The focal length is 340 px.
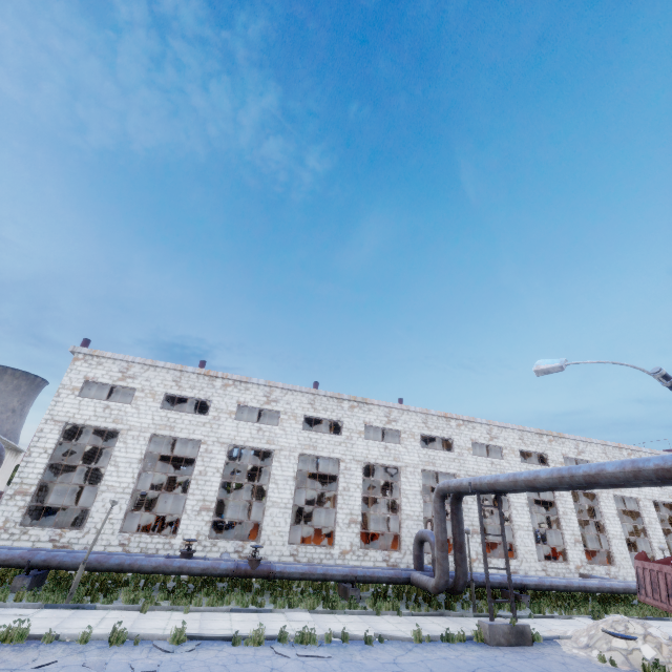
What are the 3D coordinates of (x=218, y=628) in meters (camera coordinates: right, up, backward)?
(-3.75, -9.36, -10.76)

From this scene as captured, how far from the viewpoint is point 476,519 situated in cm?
2375

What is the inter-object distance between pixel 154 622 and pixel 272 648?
14.0ft

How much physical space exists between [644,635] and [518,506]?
1458 cm

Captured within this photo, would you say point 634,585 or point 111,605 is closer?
point 111,605

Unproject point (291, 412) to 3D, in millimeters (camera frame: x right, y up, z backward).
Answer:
(-3065, -5229, -23078)

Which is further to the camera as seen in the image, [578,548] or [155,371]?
[578,548]

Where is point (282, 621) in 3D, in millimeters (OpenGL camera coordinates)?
(-1902, -10228, -12055)

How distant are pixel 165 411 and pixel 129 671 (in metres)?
14.8

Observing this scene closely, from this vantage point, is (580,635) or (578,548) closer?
(580,635)

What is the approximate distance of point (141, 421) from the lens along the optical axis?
20094mm

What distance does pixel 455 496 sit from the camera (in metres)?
16.3

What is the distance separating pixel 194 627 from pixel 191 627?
10cm

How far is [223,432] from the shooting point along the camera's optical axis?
21.2m

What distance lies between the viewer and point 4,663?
7.42m

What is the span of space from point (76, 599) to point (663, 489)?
42914mm

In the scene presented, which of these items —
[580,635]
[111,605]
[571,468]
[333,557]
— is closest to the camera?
[571,468]

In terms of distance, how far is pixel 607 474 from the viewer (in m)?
9.14

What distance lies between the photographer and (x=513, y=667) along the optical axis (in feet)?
32.0

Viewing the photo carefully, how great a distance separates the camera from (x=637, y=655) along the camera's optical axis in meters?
10.7

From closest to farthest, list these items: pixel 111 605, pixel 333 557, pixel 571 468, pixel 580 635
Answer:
pixel 571 468
pixel 111 605
pixel 580 635
pixel 333 557

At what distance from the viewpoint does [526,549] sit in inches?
941

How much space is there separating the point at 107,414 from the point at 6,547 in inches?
284
